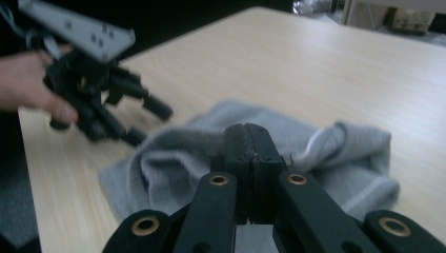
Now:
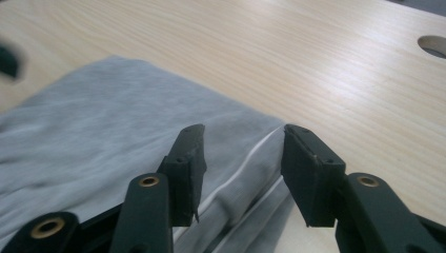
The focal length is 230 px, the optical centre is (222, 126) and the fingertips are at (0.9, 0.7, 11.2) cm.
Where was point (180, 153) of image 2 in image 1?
[322, 166]
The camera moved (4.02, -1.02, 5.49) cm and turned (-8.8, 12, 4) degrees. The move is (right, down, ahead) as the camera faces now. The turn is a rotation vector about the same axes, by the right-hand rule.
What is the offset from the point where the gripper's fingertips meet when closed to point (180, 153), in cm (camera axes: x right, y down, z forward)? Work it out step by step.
Same point in image 1: (322, 166)
Lens distortion: small
With the camera's turn undone = (322, 166) rotated by (8.8, -12, -4) degrees = (269, 124)
Parallax in x = 269 − 180 = 89 px
Pixels from centre = 269 − 222 = 47 px
Depth = (focal length × move right − pixels from centre × move ahead) ÷ parallax = (230 × 4.02 − 47 × 5.49) ÷ 89 = (924.6 − 258.03) ÷ 89 = 666.57 ÷ 89 = 7.5 cm
Right of the camera = (x − centre x) × depth ÷ focal length = (180 − 222) × 7.5 ÷ 230 = -1.4 cm
Down from the camera = (y − centre y) × depth ÷ focal length = (153 − 126) × 7.5 ÷ 230 = 0.9 cm
From the fingertips = (right, down, depth) − fingertips = (-1.4, 0.9, 7.5) − (0.9, 0.7, 11.2) = (-2.3, 0.2, -3.7) cm
Between the fingers? maybe
